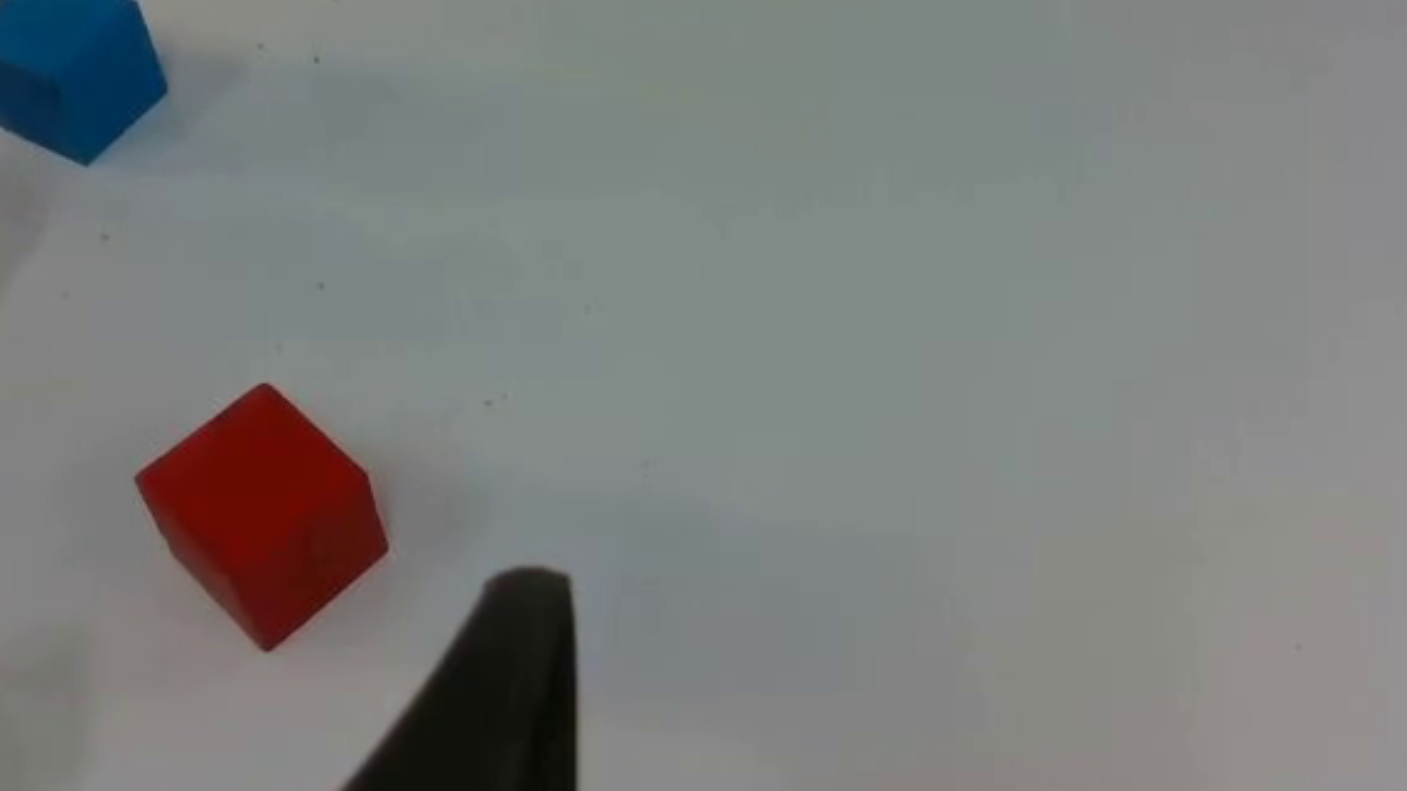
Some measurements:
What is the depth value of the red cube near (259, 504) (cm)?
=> About 43.6 centimeters.
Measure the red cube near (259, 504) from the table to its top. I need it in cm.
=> About 4.8 centimeters.
